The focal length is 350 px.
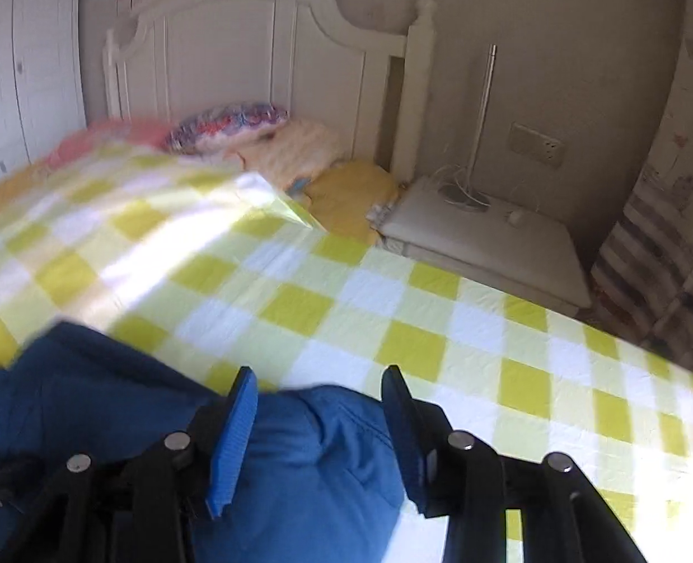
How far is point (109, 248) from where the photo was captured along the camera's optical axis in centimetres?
29.5

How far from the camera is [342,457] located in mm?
177

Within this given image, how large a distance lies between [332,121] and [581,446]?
3.347ft

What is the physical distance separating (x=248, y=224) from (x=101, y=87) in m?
1.647

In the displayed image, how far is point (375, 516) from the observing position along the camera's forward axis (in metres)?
0.159

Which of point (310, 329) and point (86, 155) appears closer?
point (310, 329)

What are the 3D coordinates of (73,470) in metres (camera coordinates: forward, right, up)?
(0.052, -0.062, -0.044)

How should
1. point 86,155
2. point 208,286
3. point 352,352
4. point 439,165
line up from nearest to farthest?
point 352,352 → point 208,286 → point 86,155 → point 439,165

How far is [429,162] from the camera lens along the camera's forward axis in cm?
96.4

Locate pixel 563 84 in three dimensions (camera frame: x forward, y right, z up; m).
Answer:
(0.683, 0.591, 0.525)

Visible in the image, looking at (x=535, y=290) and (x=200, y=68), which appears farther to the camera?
(x=200, y=68)

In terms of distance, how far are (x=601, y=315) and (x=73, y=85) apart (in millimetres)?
2372

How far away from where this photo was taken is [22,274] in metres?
0.228

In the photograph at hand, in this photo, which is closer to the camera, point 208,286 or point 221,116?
point 208,286

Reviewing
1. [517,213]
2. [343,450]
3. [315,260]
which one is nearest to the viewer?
[343,450]

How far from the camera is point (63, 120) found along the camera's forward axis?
1229 mm

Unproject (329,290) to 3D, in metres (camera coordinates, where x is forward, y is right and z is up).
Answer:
(0.328, -0.016, -0.009)

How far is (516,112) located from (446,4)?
0.355 meters

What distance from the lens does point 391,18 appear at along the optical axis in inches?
30.03

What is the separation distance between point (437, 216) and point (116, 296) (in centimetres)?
69.4

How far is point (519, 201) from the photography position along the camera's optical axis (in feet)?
3.009

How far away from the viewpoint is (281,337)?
27.6 cm

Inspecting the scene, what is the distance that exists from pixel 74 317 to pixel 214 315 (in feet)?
0.459
